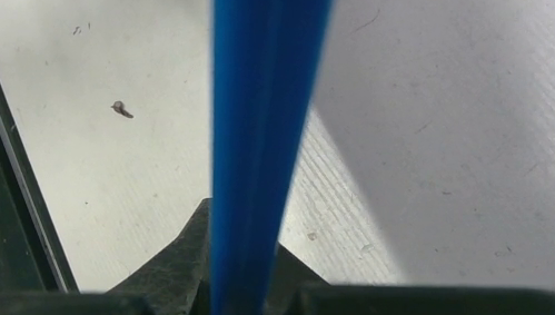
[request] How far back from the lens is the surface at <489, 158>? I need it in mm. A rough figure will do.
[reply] 247 millimeters
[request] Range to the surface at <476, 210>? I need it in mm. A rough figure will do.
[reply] 248 millimeters
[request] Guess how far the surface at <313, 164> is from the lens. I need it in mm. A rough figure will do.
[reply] 289 millimeters
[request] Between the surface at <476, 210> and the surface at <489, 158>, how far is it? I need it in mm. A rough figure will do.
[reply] 27 millimeters
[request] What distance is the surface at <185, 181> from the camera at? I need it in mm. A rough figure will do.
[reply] 331 millimeters
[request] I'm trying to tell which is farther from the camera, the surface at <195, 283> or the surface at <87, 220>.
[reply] the surface at <87, 220>
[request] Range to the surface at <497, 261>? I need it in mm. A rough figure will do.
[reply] 242 millimeters
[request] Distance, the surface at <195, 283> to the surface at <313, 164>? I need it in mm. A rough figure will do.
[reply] 210 millimeters
